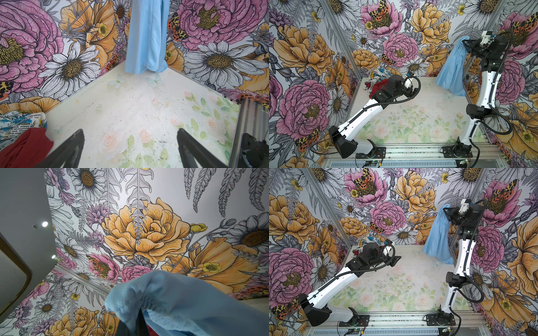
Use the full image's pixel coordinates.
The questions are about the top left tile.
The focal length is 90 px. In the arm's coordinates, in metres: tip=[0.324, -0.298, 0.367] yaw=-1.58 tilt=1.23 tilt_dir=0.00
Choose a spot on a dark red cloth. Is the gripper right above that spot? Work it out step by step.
Dark red cloth: at (24, 145)
Where the gripper would land: (132, 166)
Error right in the image ≈ -0.337 m
Error up in the image ≈ 0.043 m
Image right, in the arm's axes = (cos(yaw), sin(yaw)) = (cos(-1.58), sin(-1.58)) = (-0.009, -1.000)
Image up, in the arm's axes = (-sin(yaw), cos(yaw)) = (1.000, -0.009)
Move = error right · image right + error up · image up = -0.337 · (-0.009, -1.000) + 0.043 · (1.000, -0.009) = (0.046, 0.337) m
Target = tip + move = (0.324, -0.298) + (0.046, 0.337) = (0.370, 0.039) m
Length of the move = √(0.046² + 0.337²) = 0.340 m
Lined up (within 0.02 m)? 0.340 ≥ 0.02, so no
